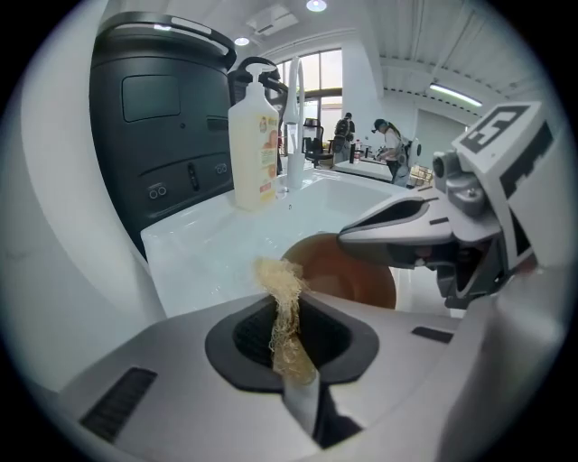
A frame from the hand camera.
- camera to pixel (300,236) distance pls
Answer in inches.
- 17.2 in
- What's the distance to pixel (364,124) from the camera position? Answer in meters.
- 3.352 m
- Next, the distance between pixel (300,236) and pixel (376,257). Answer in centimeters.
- 33.2 cm
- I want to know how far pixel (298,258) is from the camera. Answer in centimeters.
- 14.5 cm
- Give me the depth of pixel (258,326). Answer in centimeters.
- 7.4 cm
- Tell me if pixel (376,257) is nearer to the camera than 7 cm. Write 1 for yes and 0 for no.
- 0
